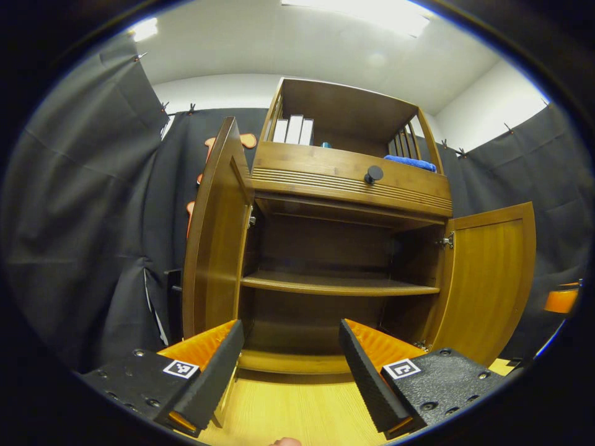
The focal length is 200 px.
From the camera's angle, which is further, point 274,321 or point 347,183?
point 274,321

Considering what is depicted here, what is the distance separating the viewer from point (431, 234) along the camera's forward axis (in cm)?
52.0

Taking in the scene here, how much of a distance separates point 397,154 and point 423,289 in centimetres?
68.7

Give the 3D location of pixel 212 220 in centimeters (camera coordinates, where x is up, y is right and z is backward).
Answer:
(0.3, -8.1, -17.7)

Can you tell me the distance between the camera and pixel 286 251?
78.2cm

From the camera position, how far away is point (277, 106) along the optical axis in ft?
1.967

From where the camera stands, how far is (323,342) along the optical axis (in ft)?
2.175

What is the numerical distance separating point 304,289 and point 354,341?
324 millimetres

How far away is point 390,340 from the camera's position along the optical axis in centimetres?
9.5

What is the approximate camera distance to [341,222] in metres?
0.792

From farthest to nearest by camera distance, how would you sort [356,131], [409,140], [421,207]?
[356,131] > [409,140] > [421,207]

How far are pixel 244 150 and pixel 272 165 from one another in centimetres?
54.6

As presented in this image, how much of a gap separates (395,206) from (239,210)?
1.175 ft

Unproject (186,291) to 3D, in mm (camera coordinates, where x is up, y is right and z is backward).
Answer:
(-64, -91, -136)

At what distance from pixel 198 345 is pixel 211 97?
2.530 meters

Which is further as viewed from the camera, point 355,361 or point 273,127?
point 273,127

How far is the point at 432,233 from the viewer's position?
516mm

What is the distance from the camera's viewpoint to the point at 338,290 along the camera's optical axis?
0.423 meters

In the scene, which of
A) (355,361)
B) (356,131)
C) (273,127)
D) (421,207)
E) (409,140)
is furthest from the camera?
(356,131)

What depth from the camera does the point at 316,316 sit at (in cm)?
74.8

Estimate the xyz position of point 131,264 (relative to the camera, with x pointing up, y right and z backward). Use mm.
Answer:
(-225, -798, -683)

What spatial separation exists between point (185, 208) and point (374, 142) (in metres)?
1.033
